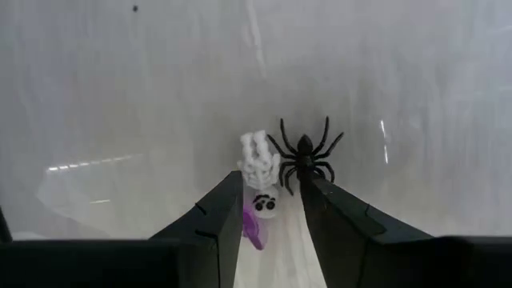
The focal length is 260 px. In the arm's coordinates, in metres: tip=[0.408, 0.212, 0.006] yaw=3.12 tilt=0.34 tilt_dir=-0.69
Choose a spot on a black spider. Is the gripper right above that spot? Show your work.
Black spider: pixel (304, 154)
Spot straight below the gripper: (279, 186)
Gap right in the image ≈ 0.010 m
Gap up in the image ≈ 0.015 m
Image right, in the arm's axes = (cos(yaw), sin(yaw)) = (cos(3.12), sin(3.12)) = (-1.000, 0.022)
Image up, in the arm's axes = (-sin(yaw), cos(yaw)) = (-0.022, -1.000)
Move = gap right * image right + gap up * image up = 0.010 * (-1.000, 0.022) + 0.015 * (-0.022, -1.000) = (-0.010, -0.015) m
Goal = tip + move = (0.408, 0.212) + (-0.010, -0.015) = (0.398, 0.197) m
Distance to move = sqrt((-0.010)^2 + (-0.015)^2) = 0.018 m
Lined up (within 0.02 m)? 0.018 < 0.02, so yes
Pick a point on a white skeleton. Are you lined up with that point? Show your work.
White skeleton: pixel (259, 162)
Spot straight below the gripper: (279, 186)
Gap right in the image ≈ -0.005 m
Gap up in the image ≈ 0.013 m
Image right, in the arm's axes = (cos(yaw), sin(yaw)) = (cos(3.12), sin(3.12)) = (-1.000, 0.022)
Image up, in the arm's axes = (-sin(yaw), cos(yaw)) = (-0.022, -1.000)
Move = gap right * image right + gap up * image up = -0.005 * (-1.000, 0.022) + 0.013 * (-0.022, -1.000) = (0.005, -0.013) m
Goal = tip + move = (0.408, 0.212) + (0.005, -0.013) = (0.413, 0.199) m
Distance to move = sqrt(0.005^2 + (-0.013)^2) = 0.014 m
Lined up (within 0.02 m)? 0.014 < 0.02, so yes
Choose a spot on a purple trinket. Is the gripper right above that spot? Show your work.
Purple trinket: pixel (254, 228)
Spot straight below the gripper: (279, 186)
Gap right in the image ≈ -0.009 m
Gap up in the image ≈ -0.017 m
Image right, in the arm's axes = (cos(yaw), sin(yaw)) = (cos(3.12), sin(3.12)) = (-1.000, 0.022)
Image up, in the arm's axes = (-sin(yaw), cos(yaw)) = (-0.022, -1.000)
Move = gap right * image right + gap up * image up = -0.009 * (-1.000, 0.022) + (-0.017) * (-0.022, -1.000) = (0.009, 0.017) m
Goal = tip + move = (0.408, 0.212) + (0.009, 0.017) = (0.417, 0.229) m
Distance to move = sqrt(0.009^2 + 0.017^2) = 0.019 m
Lined up (within 0.02 m)? 0.019 < 0.02, so yes
